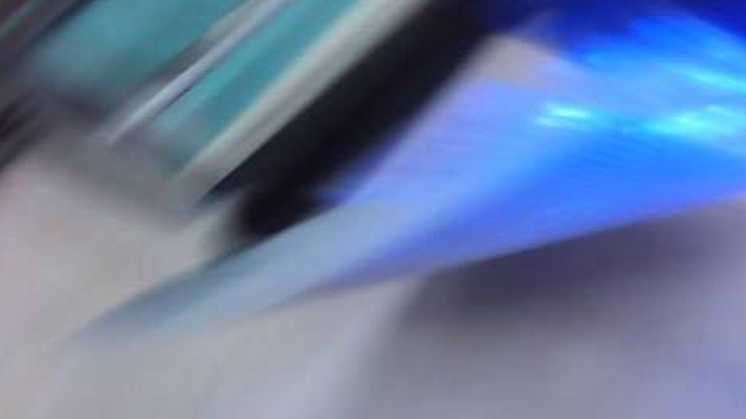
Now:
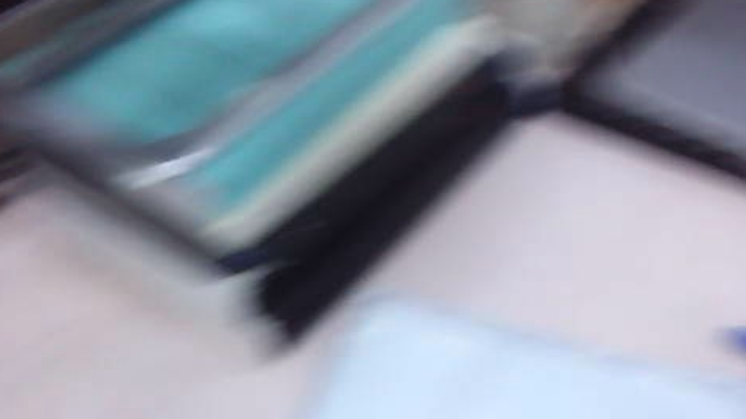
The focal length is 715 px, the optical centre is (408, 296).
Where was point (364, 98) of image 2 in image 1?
[335, 21]
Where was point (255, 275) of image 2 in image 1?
[244, 197]
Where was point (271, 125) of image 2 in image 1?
[245, 54]
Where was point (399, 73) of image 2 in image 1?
out of view
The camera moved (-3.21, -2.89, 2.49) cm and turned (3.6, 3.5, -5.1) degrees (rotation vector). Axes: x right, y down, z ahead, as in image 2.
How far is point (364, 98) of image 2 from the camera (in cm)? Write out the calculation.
Match in image 1: (335, 21)
Lens distortion: small
Corrected for the turn = (335, 21) rotated by (-3.6, -3.5, 5.1) degrees = (315, 62)
Shift in x = 315 - 364 = -49 px
Pixels from centre = 315 - 408 = -93 px
Depth = (focal length * move right - pixels from centre * move ahead) / shift = (715 * (-3.21) - (-93) * 2.49) / (-49) = (-2295.15 - (-231.57)) / (-49) = -2063.58 / (-49) = 42.1 cm
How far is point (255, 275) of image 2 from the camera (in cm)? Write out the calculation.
Match in image 1: (244, 197)
Lens distortion: small
Corrected for the turn = (244, 197) rotated by (-3.6, -3.5, 5.1) degrees = (206, 225)
Shift in y = 225 - 275 = -50 px
Pixels from centre = 225 - 296 = -71 px
Depth = (focal length * move down - pixels from centre * move ahead) / shift = (715 * (-2.89) - (-71) * 2.49) / (-50) = (-2066.35 - (-176.79)) / (-50) = -1889.56 / (-50) = 37.8 cm
